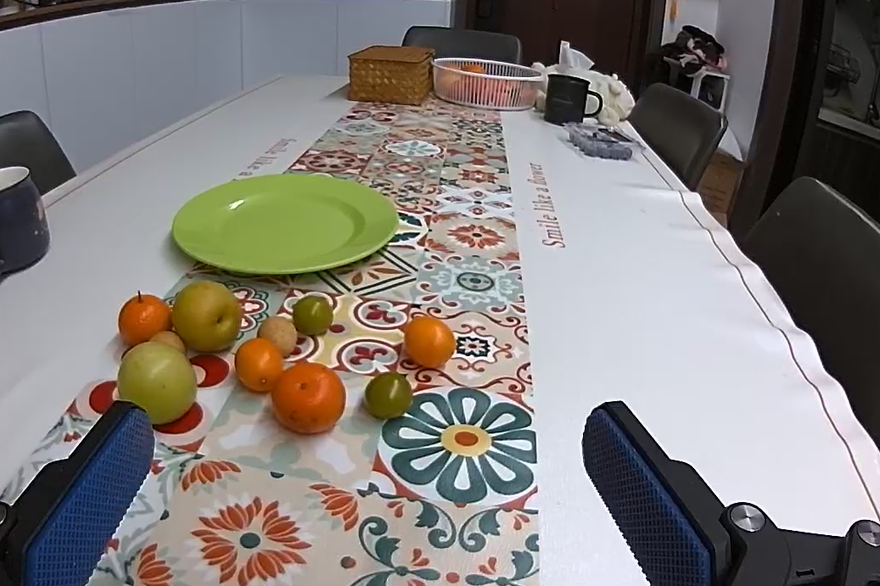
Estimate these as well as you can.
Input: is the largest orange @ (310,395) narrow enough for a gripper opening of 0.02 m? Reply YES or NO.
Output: NO
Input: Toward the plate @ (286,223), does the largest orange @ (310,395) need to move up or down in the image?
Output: up
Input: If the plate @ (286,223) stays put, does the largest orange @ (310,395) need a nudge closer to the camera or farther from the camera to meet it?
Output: farther
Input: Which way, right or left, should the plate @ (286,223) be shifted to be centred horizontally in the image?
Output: right
